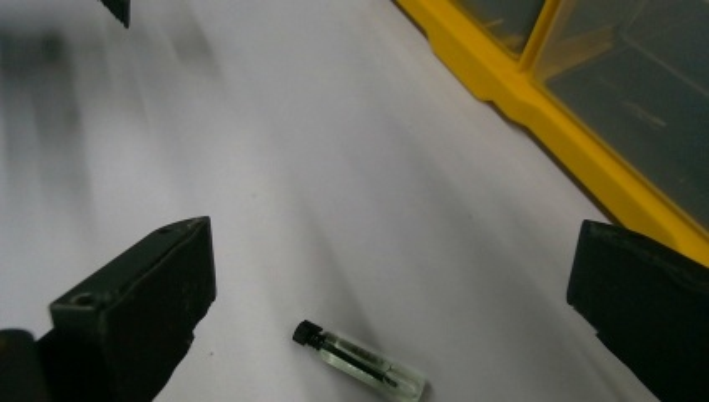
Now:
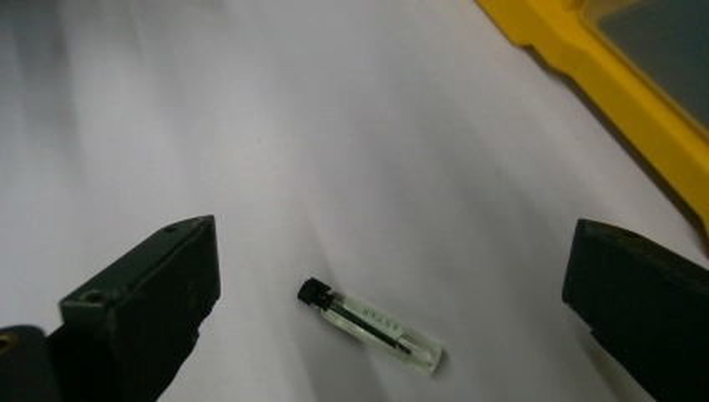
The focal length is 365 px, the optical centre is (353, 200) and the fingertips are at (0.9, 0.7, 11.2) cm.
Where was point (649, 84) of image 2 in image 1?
[592, 134]
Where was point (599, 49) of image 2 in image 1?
[548, 105]
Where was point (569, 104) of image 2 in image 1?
[529, 151]
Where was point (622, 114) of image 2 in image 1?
[574, 160]
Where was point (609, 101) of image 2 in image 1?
[562, 149]
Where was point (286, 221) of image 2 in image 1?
[280, 268]
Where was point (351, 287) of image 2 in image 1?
[342, 326]
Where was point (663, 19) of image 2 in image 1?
[595, 81]
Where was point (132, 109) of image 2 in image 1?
[139, 170]
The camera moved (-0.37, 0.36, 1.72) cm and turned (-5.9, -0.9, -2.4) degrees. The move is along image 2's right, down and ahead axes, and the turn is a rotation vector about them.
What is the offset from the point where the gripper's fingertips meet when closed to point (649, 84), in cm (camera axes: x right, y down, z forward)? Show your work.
Same point in image 1: (592, 134)
Lens distortion: small
Without the rotation = (592, 134) rotated by (5.9, 0.9, 2.4) degrees = (609, 104)
Shift in x = 609 - 649 = -40 px
Pixels from centre = 609 - 353 = 256 px
Depth = (focal length * move right - pixels from centre * move ahead) / shift = (365 * (-0.37) - 256 * 1.72) / (-40) = (-135.05 - 440.32) / (-40) = -575.37 / (-40) = 14.4 cm
Right of the camera = (x - centre x) * depth / focal length = (649 - 353) * 14.4 / 365 = 11.7 cm
Down from the camera = (y - centre y) * depth / focal length = (84 - 200) * 14.4 / 365 = -4.6 cm
Offset = (right, down, depth) - fingertips = (11.7, -4.6, 14.4) - (0.9, 0.7, 11.2) = (10.8, -5.3, 3.2) cm
Between the fingers? no
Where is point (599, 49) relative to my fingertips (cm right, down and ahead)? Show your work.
Same point in image 1: (548, 105)
Lens distortion: small
Without the rotation = (548, 105) rotated by (5.9, 0.9, 2.4) degrees = (567, 71)
Shift in x = 567 - 599 = -32 px
Pixels from centre = 567 - 353 = 214 px
Depth = (focal length * move right - pixels from centre * move ahead) / shift = (365 * (-0.37) - 214 * 1.72) / (-32) = (-135.05 - 368.08) / (-32) = -503.13 / (-32) = 15.7 cm
Right of the camera ≈ 10.7 cm
Down from the camera ≈ -6.6 cm
Offset = (right, down, depth) - fingertips = (10.7, -6.6, 15.7) - (0.9, 0.7, 11.2) = (9.8, -7.3, 4.5) cm
Between the fingers? no
